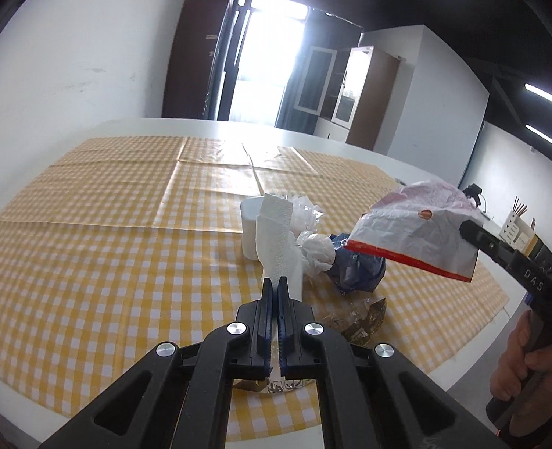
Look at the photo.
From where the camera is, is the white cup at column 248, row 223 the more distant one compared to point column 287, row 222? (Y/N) Y
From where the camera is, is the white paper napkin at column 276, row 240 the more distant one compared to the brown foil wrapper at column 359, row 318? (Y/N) N
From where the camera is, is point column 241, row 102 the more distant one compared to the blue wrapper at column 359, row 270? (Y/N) Y
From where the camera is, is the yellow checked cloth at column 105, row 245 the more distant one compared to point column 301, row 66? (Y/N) N
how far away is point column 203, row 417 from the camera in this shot 3.8 centimetres
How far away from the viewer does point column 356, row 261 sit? 26.0 centimetres
